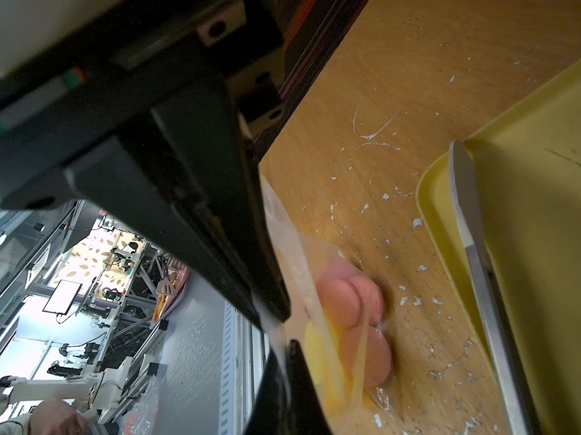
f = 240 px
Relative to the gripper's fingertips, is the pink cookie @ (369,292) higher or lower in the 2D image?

higher

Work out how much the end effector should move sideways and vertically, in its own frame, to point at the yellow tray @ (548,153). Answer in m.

right 0.175m, up 0.051m

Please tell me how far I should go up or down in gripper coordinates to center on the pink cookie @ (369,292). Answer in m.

down 0.063m

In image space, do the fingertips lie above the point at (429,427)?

yes

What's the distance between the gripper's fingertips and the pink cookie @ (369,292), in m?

0.140m

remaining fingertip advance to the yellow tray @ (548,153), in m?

0.099m

